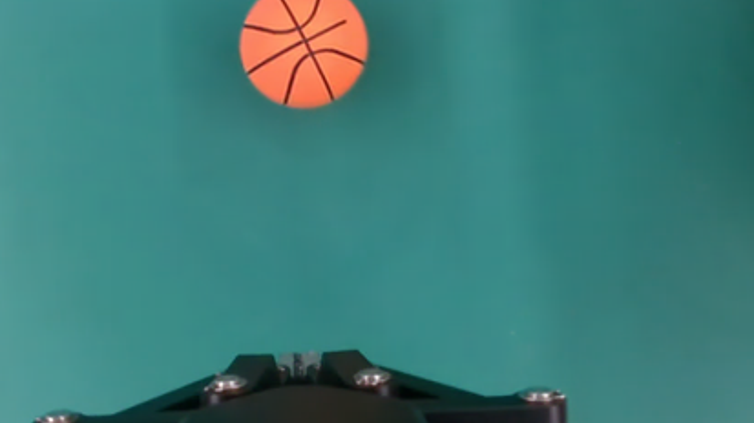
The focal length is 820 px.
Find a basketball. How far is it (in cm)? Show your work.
Location: (303, 37)
Edges: (259, 89), (348, 0)
Apparent size = sqrt((348 - 259)^2 + (89 - 0)^2) = 126 px
True size ≈ 5.8 cm
Depth = focal length * true size / apparent size = 820 * 5.8 / 126 = 37.7 cm
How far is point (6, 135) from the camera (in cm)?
42.7
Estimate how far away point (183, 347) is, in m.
0.435
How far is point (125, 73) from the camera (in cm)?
42.6
